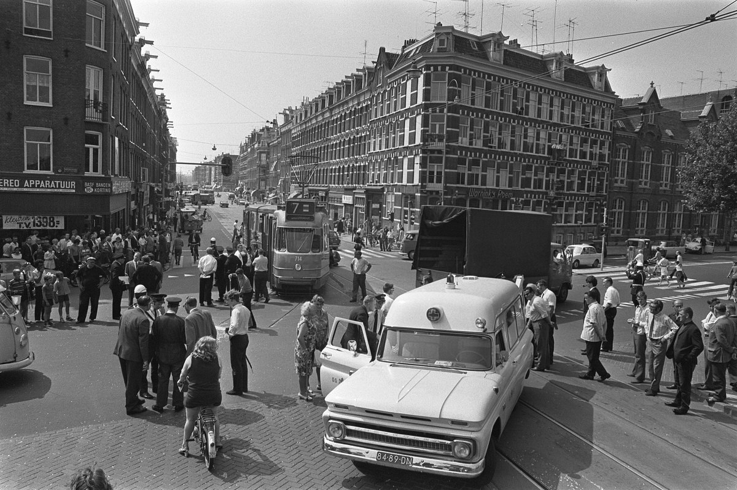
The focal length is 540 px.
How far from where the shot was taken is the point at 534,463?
689cm

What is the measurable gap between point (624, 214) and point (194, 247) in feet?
143

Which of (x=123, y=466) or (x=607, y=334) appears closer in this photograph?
(x=123, y=466)

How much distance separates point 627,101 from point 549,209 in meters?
24.4

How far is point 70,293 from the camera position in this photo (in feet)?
61.8

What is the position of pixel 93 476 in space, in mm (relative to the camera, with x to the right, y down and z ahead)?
(-1763, 1484, 3453)

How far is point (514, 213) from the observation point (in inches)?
661

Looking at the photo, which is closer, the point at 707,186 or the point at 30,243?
the point at 30,243

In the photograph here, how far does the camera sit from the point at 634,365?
37.3 feet

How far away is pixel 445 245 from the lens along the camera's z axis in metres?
16.6

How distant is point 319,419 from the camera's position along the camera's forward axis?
8227 mm

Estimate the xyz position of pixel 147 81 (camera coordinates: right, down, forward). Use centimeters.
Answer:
(-2052, -1515, 5012)

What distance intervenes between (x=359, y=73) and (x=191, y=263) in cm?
3652

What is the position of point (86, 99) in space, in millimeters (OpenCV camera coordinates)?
(-13564, -6996, 25984)

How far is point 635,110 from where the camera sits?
181 feet

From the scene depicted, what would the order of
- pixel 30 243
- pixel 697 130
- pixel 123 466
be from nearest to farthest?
pixel 123 466 < pixel 30 243 < pixel 697 130

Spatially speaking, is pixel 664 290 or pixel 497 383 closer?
pixel 497 383

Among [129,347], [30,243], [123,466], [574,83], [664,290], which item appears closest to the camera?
[123,466]

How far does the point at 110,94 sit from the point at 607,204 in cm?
4292

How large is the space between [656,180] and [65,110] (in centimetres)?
5335

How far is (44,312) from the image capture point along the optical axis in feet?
45.0

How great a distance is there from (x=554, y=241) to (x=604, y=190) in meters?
8.69

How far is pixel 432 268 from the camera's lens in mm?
16594
